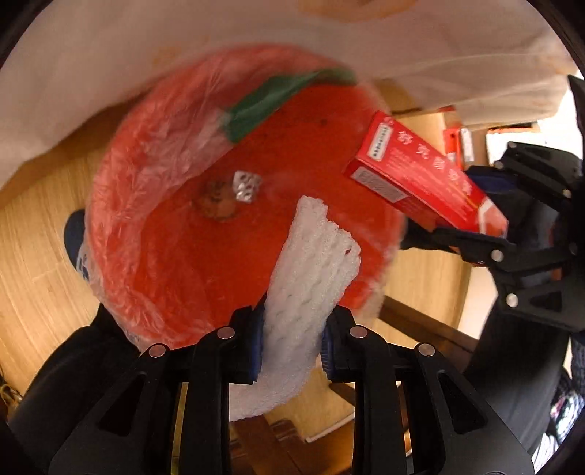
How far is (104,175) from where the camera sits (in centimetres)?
9.7

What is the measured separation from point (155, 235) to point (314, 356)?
17.8 cm

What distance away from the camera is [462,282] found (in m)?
1.319

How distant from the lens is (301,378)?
9.1 cm

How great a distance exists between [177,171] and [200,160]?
0.017 metres

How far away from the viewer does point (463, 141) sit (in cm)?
71.6

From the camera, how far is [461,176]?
117 millimetres

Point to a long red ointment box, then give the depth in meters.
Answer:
[424,175], 0.115 meters

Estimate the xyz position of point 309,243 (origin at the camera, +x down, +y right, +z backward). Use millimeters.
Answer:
(2, 8, -98)

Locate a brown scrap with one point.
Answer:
[218,203]

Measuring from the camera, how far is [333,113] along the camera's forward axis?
8.13 inches

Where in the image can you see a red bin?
(227, 256)

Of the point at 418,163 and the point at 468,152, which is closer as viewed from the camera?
the point at 418,163

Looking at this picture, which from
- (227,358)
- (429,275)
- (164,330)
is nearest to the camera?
(227,358)

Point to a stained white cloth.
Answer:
(183, 48)

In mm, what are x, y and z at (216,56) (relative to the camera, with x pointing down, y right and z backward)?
(-108, -44, -96)

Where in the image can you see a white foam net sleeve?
[311, 270]

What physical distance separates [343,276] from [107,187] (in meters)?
0.142

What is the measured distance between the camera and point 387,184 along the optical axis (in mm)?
119

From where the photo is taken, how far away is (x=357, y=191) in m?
0.271

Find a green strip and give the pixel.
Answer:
(278,99)

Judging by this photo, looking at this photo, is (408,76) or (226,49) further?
(408,76)
